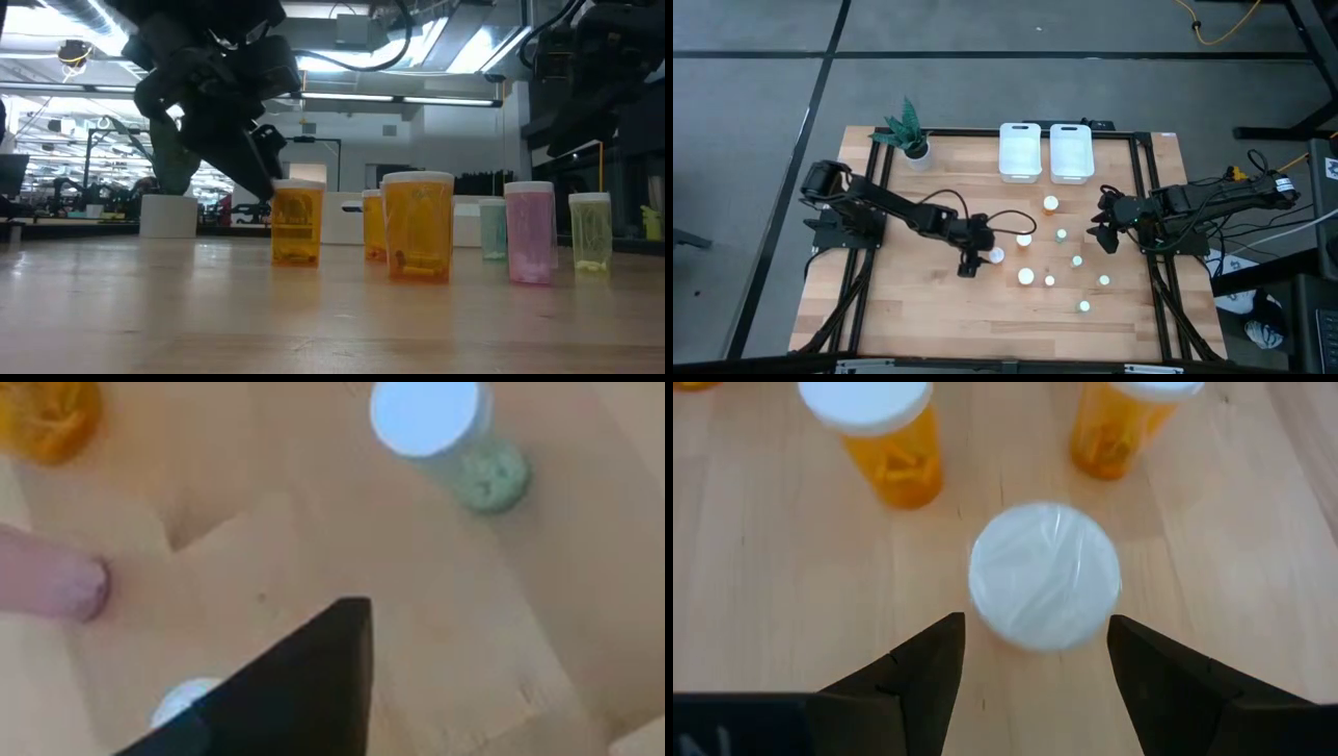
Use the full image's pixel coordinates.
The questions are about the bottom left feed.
Could you estimate how far the small green bottle @ column 441, row 427 is from the camera? Report lengths in mm. Number only. Answer: 182
Check if the surface at column 607, row 422 is closer to camera than the surface at column 210, row 398. Answer: Yes
Taking 100 mm as the threshold, is the surface at column 158, row 626 beyond it from the camera? Answer: Yes
